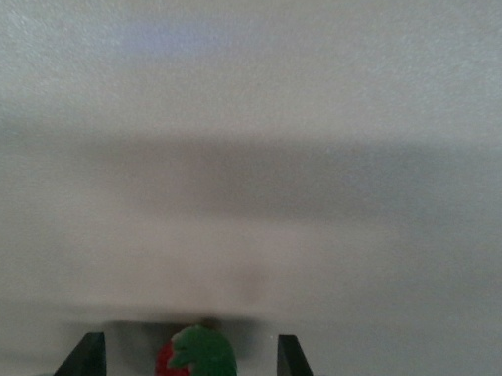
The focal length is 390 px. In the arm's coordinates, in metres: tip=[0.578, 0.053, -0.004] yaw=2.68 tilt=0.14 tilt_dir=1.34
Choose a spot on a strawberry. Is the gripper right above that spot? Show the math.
Strawberry: pixel (195, 365)
Where the gripper would land: (194, 350)
Error right in the image ~ 0.001 m
Error up in the image ~ 0.006 m, after correcting for the viewing angle (in raw pixels, the point is below the landing spot)
Image right, in the arm's axes = (cos(yaw), sin(yaw)) = (cos(2.68), sin(2.68)) = (-0.895, 0.445)
Image up, in the arm's axes = (-sin(yaw), cos(yaw)) = (-0.445, -0.895)
Move = error right * image right + error up * image up = 0.001 * (-0.895, 0.445) + 0.006 * (-0.445, -0.895) = (-0.004, -0.005) m
Target = tip + move = (0.578, 0.053) + (-0.004, -0.005) = (0.574, 0.048) m
Distance to move = sqrt((-0.004)**2 + (-0.005)**2) = 0.006 m
Lined up (within 0.02 m)? 0.006 < 0.02, so yes
